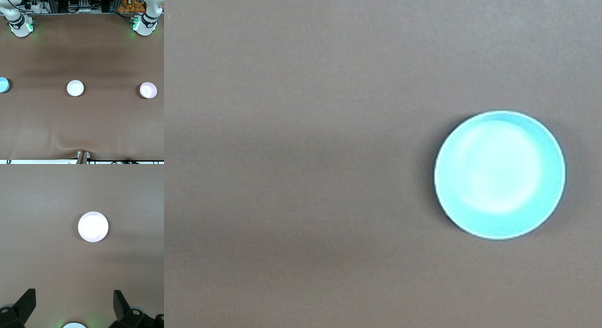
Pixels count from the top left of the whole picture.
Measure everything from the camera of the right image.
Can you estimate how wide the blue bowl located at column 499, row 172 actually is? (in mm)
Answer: Approximately 123mm.
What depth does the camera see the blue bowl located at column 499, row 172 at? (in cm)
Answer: I'd estimate 60.7cm.
